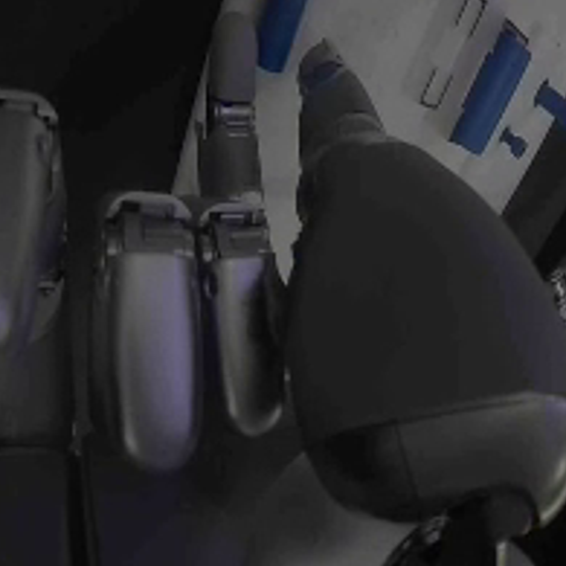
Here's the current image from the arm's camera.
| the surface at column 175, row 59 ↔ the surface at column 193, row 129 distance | 25 millimetres. |
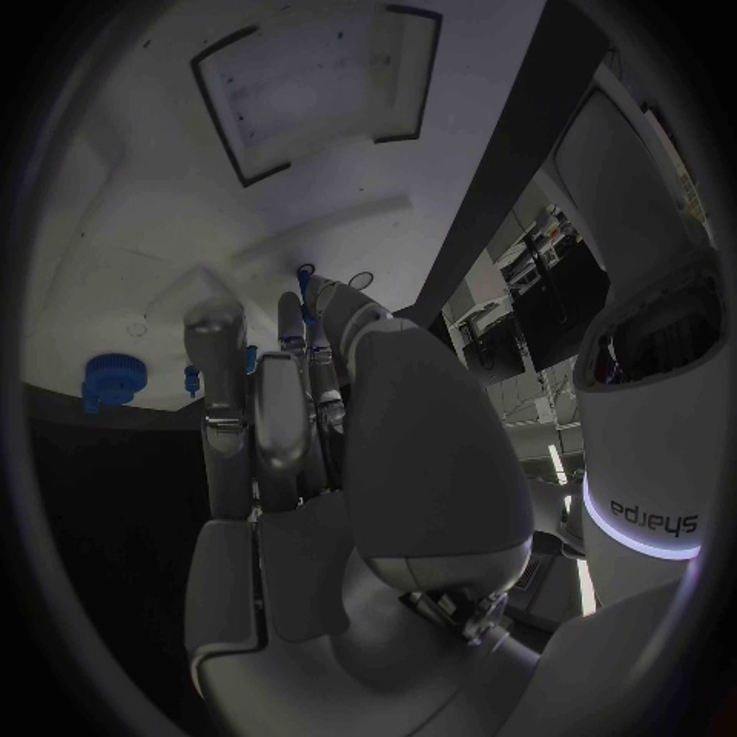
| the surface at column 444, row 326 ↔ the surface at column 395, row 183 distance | 1448 millimetres. |
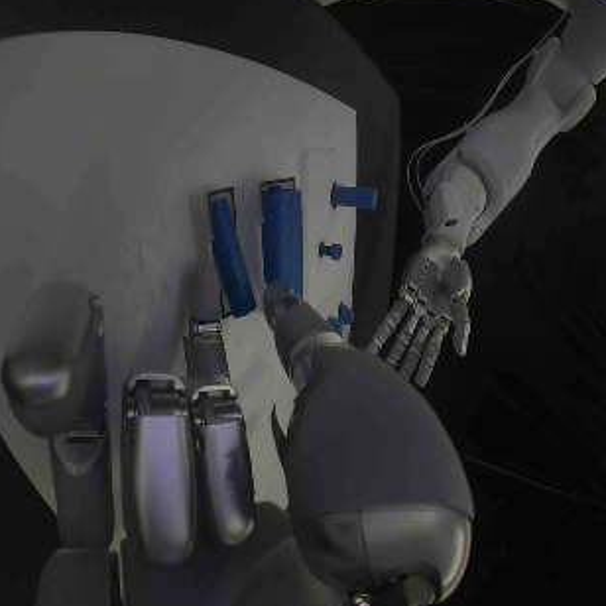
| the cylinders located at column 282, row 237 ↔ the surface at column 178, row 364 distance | 84 millimetres. |
